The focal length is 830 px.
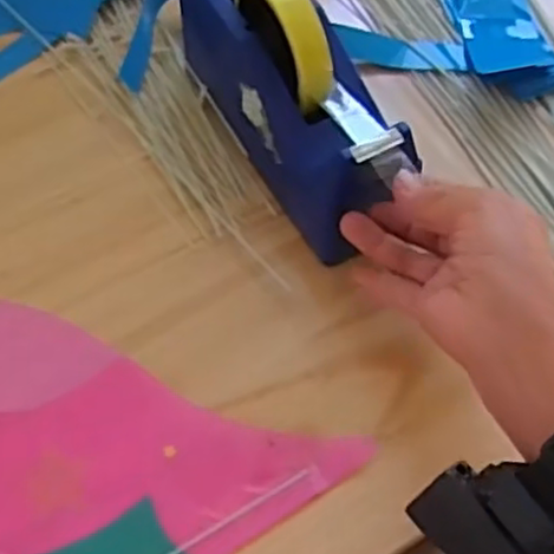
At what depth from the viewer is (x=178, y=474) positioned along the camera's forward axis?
1.523 feet

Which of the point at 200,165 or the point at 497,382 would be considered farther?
the point at 200,165

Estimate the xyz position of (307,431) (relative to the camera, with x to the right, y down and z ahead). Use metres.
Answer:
(0.018, 0.089, 0.480)

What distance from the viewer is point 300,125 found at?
50.3 centimetres

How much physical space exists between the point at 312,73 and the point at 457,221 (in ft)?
0.46

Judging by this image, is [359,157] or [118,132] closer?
[359,157]

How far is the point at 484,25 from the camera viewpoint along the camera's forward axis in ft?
2.01

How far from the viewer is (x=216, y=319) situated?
1.683ft

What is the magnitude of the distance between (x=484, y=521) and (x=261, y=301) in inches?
8.74

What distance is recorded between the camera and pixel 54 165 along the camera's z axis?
575mm

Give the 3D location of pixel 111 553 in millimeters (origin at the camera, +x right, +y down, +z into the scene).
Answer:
(-89, 149, 447)

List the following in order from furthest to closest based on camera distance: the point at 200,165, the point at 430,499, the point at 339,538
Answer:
the point at 200,165 > the point at 339,538 > the point at 430,499

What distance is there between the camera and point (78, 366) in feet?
1.66

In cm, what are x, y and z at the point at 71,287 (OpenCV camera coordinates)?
(-13.3, 0.7, 53.5)

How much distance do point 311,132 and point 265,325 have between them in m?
0.12

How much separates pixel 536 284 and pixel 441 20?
0.32 meters

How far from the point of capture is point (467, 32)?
60.8 cm

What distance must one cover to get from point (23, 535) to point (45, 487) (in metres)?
0.03

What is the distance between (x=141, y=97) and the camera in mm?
592

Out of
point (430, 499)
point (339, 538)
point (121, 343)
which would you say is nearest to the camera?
point (430, 499)

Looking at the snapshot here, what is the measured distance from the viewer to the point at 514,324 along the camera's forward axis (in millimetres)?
357

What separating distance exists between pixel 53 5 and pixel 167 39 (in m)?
0.10
